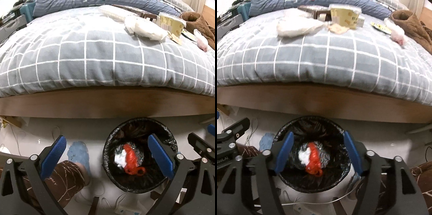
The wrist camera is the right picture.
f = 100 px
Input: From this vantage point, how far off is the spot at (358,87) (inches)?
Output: 7.2 inches
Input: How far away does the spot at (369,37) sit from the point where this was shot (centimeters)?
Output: 17.1 centimeters
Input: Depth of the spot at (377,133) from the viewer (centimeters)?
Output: 60.8 centimeters
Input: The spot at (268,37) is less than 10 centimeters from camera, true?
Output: no
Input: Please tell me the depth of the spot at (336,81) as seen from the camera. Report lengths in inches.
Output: 7.0 inches
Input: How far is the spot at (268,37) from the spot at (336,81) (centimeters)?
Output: 18.0 centimeters
